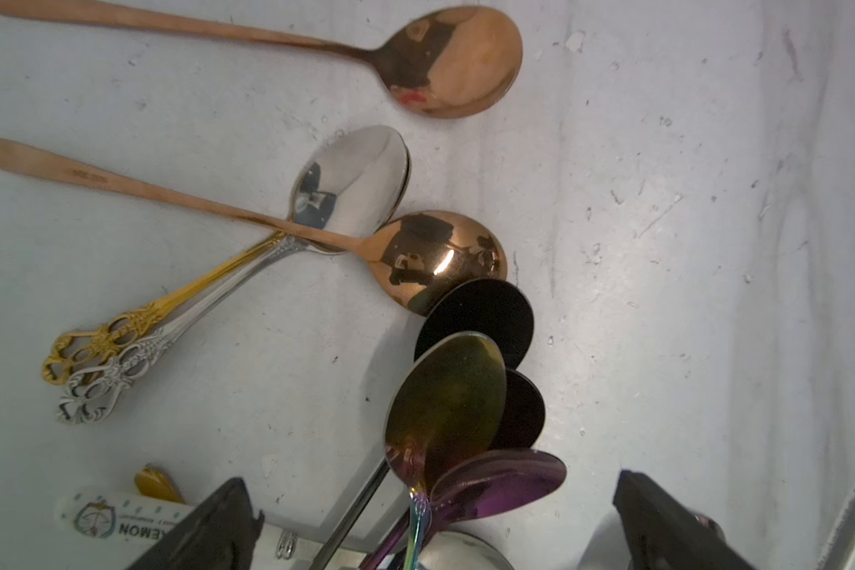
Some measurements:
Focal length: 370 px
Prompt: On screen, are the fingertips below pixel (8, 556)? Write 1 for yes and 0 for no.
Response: 0.

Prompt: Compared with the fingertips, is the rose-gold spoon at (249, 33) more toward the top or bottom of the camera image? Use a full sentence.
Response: The rose-gold spoon at (249, 33) is nearer the top of the camera image than the fingertips.

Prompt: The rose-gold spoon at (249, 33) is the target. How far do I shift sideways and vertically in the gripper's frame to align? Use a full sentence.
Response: The alignment correction needed for the rose-gold spoon at (249, 33) in the gripper frame is 6.7 cm left and 10.2 cm up.

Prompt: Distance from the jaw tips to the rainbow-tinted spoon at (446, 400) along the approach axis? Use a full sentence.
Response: The gripper's remaining advance to be level with the rainbow-tinted spoon at (446, 400) is 3.2 cm.

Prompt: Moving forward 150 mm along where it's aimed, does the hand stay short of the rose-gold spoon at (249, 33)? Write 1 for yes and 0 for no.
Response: 0

